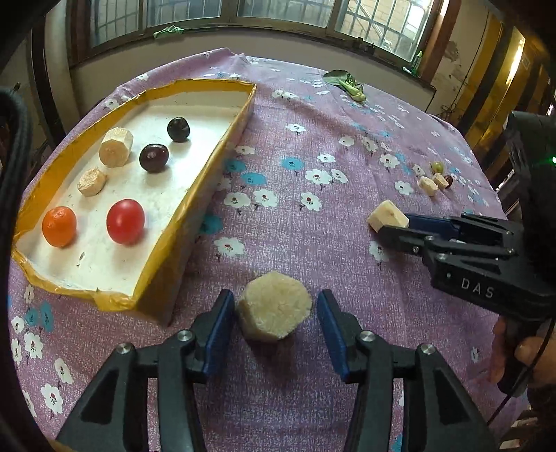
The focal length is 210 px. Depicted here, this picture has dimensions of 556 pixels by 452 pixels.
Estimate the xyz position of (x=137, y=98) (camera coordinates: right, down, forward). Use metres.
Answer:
(-0.206, -0.212, 0.218)

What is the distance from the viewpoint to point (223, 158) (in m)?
0.152

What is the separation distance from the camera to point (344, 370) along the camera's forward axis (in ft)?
0.213

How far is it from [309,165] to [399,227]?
11.3cm

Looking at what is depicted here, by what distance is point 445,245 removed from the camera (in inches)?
3.90

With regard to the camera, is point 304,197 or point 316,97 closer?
point 304,197

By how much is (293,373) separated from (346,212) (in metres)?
0.139

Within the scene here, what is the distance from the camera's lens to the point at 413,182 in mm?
234

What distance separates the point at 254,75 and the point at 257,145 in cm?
31.7

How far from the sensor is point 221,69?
1.302ft

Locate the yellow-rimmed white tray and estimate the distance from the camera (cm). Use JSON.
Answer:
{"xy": [209, 163], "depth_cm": 11.8}

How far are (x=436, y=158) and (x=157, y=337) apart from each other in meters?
0.504

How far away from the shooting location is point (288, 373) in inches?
4.20

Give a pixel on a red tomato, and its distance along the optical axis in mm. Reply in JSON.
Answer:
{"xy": [125, 225], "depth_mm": 116}

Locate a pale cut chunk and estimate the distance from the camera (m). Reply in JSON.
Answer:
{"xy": [275, 315], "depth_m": 0.096}

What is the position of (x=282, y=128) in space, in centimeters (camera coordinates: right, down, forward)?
(1.0, -14.1, 24.6)

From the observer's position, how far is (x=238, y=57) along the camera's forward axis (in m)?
0.423

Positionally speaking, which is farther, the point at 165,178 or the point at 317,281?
the point at 165,178

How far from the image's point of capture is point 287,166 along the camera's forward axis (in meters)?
0.204
